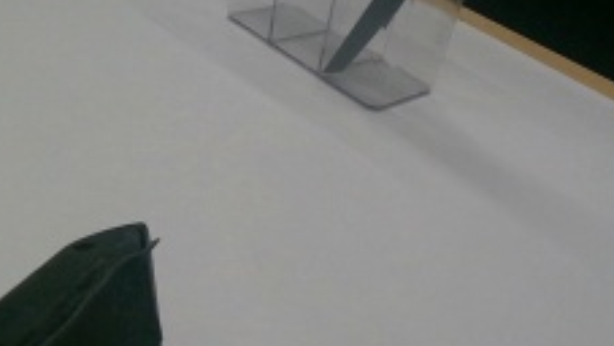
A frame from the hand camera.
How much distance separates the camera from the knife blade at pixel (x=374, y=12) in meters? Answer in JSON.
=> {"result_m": 0.296}
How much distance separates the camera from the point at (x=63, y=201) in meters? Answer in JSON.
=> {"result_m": 0.218}
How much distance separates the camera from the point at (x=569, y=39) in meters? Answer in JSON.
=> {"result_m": 1.667}
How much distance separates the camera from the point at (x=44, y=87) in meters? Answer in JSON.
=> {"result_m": 0.275}
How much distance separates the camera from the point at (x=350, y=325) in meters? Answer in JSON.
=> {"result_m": 0.195}
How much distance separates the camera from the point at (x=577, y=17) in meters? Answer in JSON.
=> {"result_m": 1.633}
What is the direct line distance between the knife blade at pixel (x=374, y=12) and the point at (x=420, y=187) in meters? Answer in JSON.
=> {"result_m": 0.093}
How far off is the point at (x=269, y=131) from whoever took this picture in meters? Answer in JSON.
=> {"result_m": 0.282}
